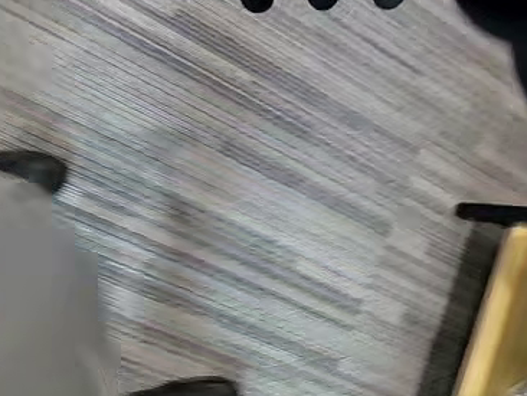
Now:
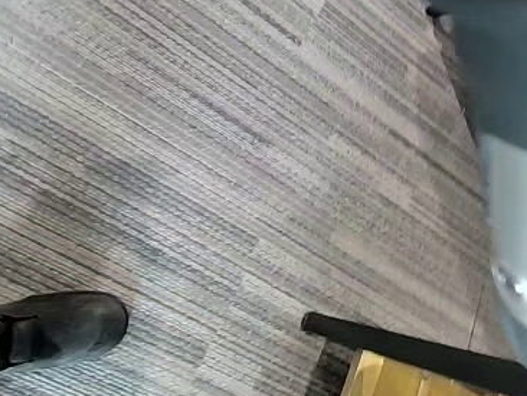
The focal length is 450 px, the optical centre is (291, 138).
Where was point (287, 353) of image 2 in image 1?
[446, 230]
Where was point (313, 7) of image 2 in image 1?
out of view
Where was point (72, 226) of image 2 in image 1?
[297, 145]
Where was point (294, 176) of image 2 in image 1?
[442, 98]
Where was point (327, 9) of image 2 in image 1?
out of view
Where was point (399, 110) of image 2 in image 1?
hidden
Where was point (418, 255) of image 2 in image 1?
out of view
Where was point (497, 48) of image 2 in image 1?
on the gripper
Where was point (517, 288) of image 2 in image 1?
on the gripper
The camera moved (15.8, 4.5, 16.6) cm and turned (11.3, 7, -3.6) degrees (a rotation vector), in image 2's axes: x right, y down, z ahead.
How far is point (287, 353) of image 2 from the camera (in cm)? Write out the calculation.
Same point in image 1: (446, 230)
Lens distortion: small
Corrected for the turn = (446, 230) rotated by (-11.3, -7, 3.6) degrees = (385, 331)
Shift in x = 385 - 287 = 98 px
Pixels from centre = 385 - 291 = 94 px
Depth = (focal length * move right - pixels from centre * move ahead) / shift = (450 * 15.8 - 94 * 16.6) / 98 = (7110 - 1560.4) / 98 = 5549.6 / 98 = 56.6 cm
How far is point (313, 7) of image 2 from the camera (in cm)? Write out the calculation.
Same point in image 1: out of view, so can't triangulate
Depth by eye ≈ 69.1 cm
